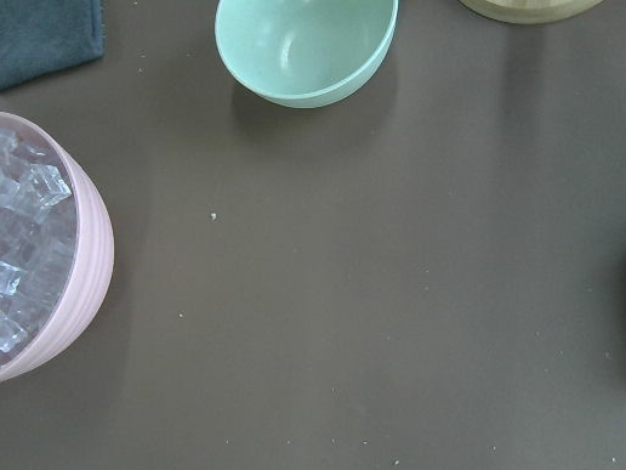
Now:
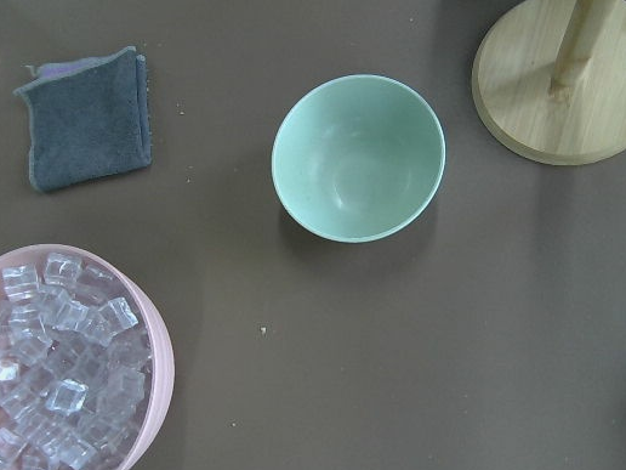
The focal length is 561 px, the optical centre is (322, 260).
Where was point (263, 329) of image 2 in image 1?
[213, 215]
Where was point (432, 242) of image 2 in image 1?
[392, 113]
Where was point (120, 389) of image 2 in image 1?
[50, 263]
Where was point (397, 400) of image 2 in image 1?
[353, 280]
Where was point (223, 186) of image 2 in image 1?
[175, 72]
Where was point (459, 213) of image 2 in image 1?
[421, 81]
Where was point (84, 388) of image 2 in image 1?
[17, 270]
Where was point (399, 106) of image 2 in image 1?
out of view
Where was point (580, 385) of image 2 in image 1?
[553, 253]
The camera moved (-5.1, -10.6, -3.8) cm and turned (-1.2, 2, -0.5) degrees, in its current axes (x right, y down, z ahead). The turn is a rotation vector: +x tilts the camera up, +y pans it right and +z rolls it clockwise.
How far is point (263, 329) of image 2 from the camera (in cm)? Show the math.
In image 1: (213, 215)
Lens distortion: small
Corrected for the turn = (213, 215) rotated by (1.2, -2, 0.5) degrees = (193, 202)
Parallax in y = 202 - 329 = -127 px
Pixels from centre = 202 - 260 = -58 px
Depth = (focal length * move down - pixels from centre * move ahead) / parallax = (561 * (-10.6) - (-58) * (-3.8)) / (-127) = (-5946.6 - 220.4) / (-127) = -6167 / (-127) = 48.6 cm
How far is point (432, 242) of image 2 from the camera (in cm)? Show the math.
In image 1: (392, 113)
Lens distortion: small
Corrected for the turn = (392, 113) rotated by (1.2, -2, 0.5) degrees = (374, 101)
Parallax in y = 101 - 242 = -141 px
Pixels from centre = 101 - 260 = -159 px
Depth = (focal length * move down - pixels from centre * move ahead) / parallax = (561 * (-10.6) - (-159) * (-3.8)) / (-141) = (-5946.6 - 604.2) / (-141) = -6550.8 / (-141) = 46.5 cm
